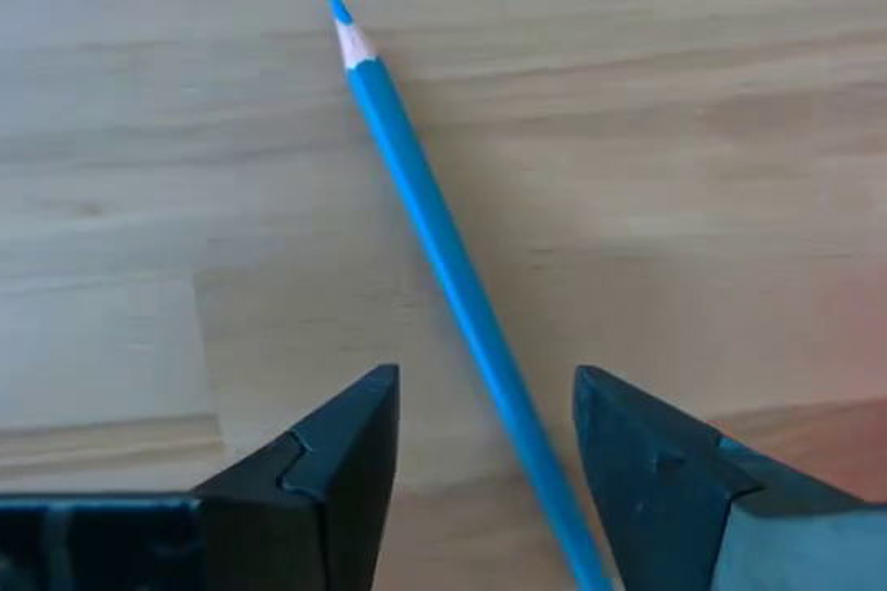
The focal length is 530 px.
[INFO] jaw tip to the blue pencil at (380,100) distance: 2.5in.
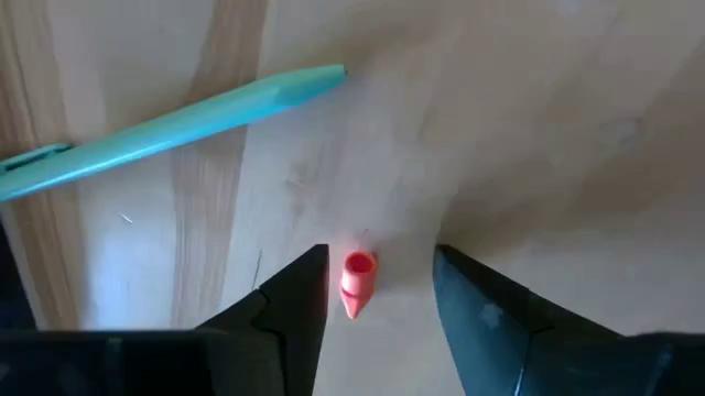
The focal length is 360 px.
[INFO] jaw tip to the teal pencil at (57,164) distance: 4.1in.
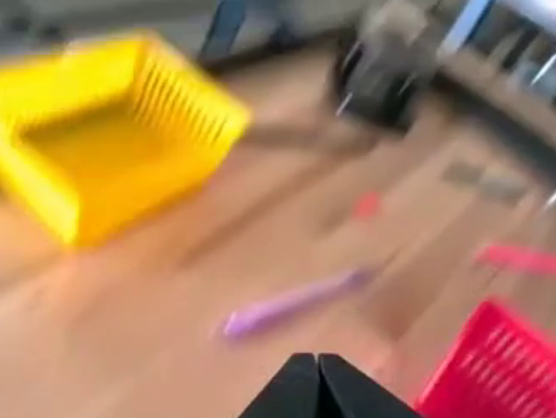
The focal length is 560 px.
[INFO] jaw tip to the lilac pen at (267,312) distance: 9.7in.
